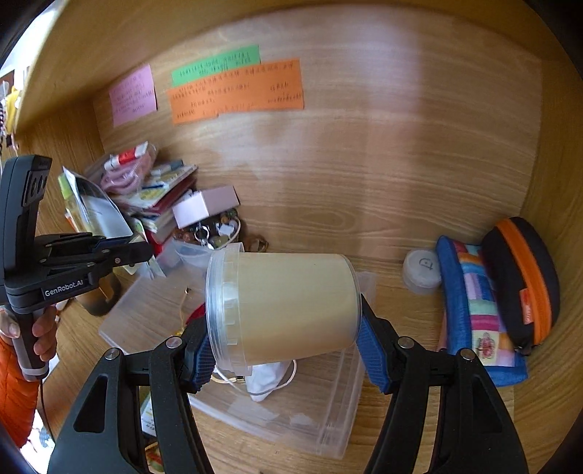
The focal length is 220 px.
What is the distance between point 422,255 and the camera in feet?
0.903

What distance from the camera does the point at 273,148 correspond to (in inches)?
10.74

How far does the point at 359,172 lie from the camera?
25.7cm

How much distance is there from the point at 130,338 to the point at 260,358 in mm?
273

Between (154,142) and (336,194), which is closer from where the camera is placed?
(336,194)

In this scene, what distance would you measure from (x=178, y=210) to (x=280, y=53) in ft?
0.815

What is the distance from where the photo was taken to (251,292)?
0.085 m

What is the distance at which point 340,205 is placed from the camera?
0.962ft

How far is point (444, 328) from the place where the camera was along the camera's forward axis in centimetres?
19.9

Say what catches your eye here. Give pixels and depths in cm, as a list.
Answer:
- small round white container [422,272]: 25.7 cm
- cream-filled plastic tub [284,306]: 8.4 cm

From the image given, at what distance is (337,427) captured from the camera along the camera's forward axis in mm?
153

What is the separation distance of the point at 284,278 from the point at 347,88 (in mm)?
222

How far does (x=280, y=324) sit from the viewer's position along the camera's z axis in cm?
8.2

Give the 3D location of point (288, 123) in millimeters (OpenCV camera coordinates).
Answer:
(0, -144, 246)

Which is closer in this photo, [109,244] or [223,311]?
[223,311]

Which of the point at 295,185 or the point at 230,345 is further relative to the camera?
the point at 295,185

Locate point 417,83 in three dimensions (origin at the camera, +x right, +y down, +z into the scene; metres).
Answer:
(0.138, -0.169, 0.166)

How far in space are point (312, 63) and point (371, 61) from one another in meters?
0.065
